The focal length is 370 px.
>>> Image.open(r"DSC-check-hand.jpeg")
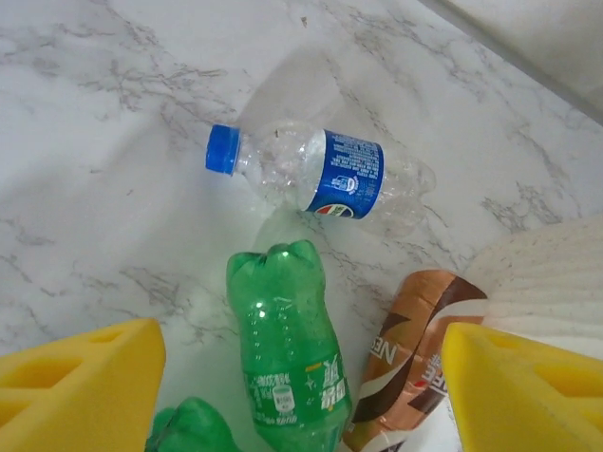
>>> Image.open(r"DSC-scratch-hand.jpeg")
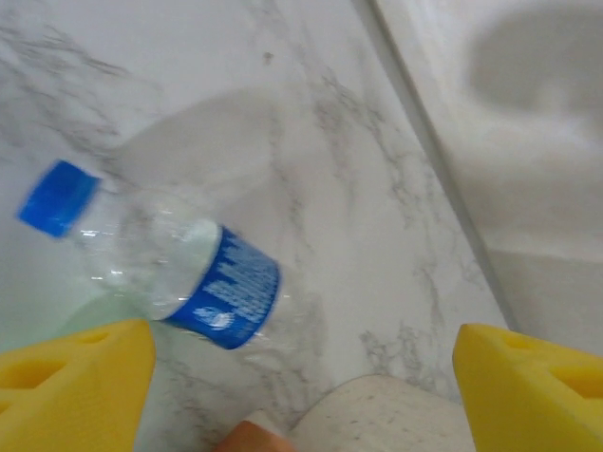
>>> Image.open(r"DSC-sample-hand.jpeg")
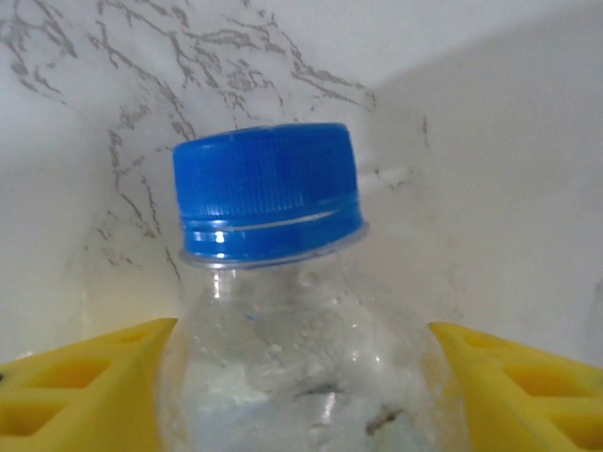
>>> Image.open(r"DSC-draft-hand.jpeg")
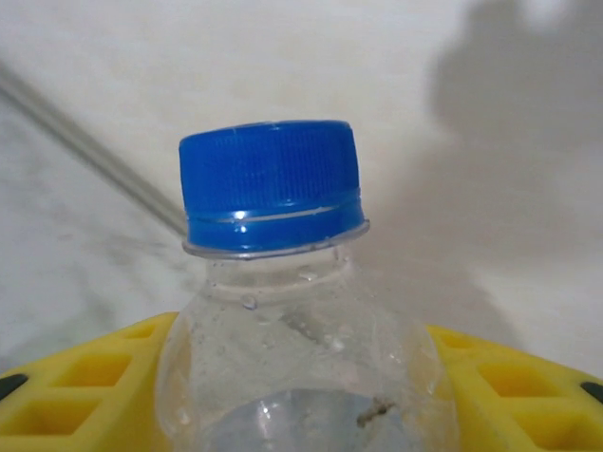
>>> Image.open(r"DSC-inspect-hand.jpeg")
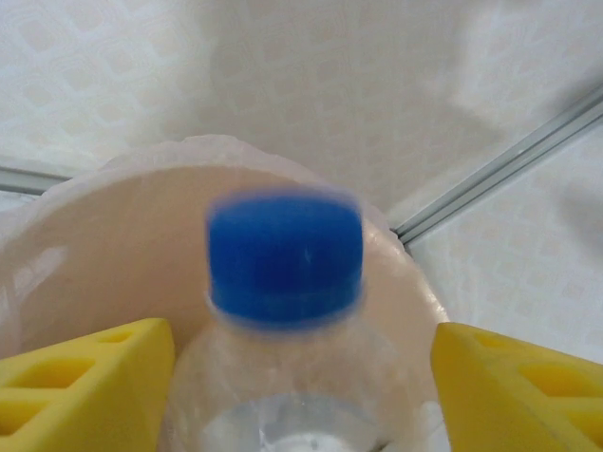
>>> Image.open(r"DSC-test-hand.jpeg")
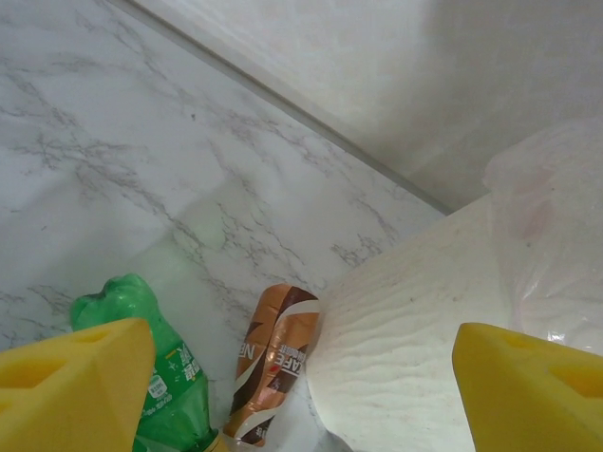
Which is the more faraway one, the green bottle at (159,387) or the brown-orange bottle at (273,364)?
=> The brown-orange bottle
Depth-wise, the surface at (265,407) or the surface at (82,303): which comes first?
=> The surface at (82,303)
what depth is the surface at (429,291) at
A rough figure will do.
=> 26 cm
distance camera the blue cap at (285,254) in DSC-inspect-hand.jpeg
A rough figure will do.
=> 8 cm
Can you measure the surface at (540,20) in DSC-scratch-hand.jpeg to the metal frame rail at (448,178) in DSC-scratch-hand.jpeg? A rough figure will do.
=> 17 cm
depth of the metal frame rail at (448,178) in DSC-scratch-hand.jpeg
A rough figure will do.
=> 39 cm
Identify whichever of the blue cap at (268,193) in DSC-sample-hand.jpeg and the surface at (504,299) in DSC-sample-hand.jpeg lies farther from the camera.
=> The surface at (504,299) in DSC-sample-hand.jpeg
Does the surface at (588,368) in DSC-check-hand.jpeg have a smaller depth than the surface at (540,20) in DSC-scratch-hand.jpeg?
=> Yes
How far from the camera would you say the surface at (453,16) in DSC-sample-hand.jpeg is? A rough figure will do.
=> 9 cm
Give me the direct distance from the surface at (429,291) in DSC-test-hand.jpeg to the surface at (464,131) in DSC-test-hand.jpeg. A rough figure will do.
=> 36 cm
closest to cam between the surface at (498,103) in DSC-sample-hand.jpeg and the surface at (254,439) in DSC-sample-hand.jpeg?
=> The surface at (254,439) in DSC-sample-hand.jpeg
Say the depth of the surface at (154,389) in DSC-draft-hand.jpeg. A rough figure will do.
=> 7 cm
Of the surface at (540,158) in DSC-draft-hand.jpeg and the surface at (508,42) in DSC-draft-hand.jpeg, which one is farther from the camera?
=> The surface at (540,158) in DSC-draft-hand.jpeg
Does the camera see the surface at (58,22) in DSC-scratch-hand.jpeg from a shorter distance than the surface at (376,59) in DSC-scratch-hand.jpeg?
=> Yes
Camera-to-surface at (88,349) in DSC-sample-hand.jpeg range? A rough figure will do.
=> 7 cm
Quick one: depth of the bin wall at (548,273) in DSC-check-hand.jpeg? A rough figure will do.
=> 25 cm
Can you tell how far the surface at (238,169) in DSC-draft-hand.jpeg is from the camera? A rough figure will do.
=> 8 cm
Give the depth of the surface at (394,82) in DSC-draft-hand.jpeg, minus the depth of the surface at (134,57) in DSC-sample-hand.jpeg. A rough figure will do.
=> 24 cm
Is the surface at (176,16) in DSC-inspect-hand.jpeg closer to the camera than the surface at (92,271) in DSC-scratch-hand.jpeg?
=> No
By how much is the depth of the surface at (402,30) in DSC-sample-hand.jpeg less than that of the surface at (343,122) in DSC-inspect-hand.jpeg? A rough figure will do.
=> 38 cm
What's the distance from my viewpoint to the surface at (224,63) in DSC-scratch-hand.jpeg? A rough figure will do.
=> 22 cm
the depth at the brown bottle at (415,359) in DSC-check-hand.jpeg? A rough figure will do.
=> 24 cm
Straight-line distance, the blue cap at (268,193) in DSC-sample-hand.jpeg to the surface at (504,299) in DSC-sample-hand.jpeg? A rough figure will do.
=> 8 cm
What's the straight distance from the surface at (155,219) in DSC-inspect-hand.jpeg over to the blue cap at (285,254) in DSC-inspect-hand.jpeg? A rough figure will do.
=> 15 cm
